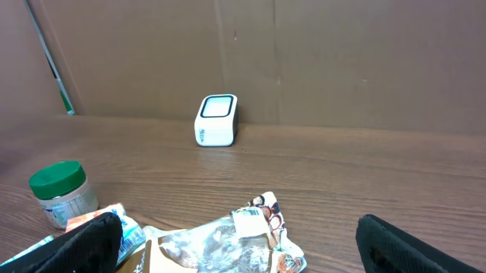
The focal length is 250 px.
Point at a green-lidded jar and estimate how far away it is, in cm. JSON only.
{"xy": [63, 192], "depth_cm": 34.4}
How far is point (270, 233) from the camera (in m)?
0.29
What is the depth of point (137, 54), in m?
0.73
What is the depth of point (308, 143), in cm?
53.5
